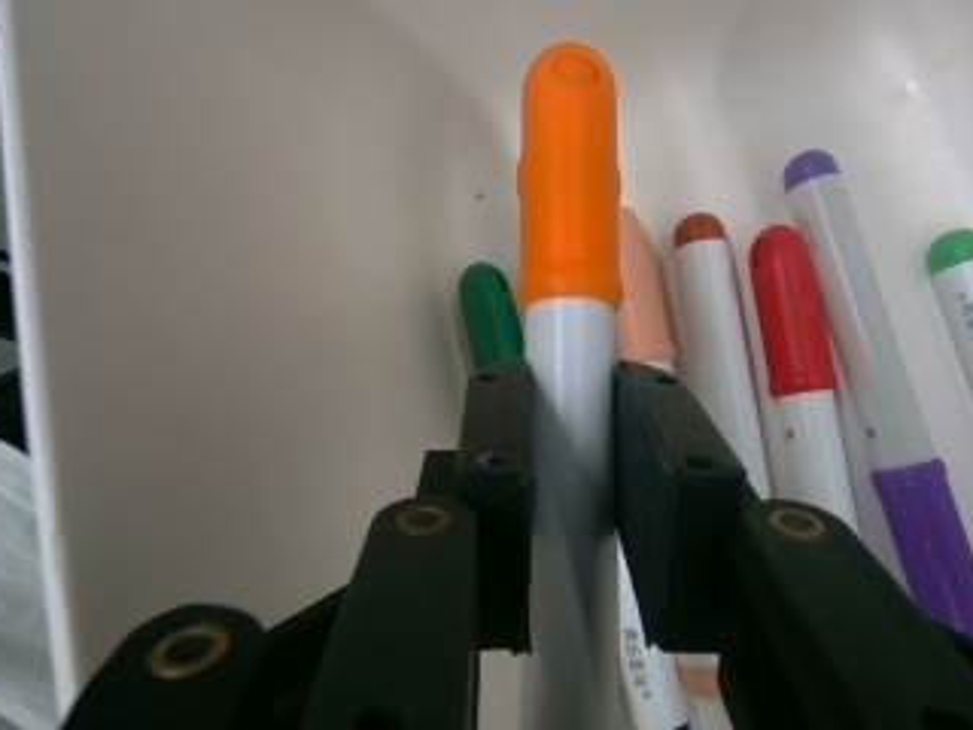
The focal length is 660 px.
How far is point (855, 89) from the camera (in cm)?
19.0
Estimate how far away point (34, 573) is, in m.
0.32
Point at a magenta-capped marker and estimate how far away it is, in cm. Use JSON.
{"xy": [910, 476], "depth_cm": 16.4}
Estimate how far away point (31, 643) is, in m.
0.32
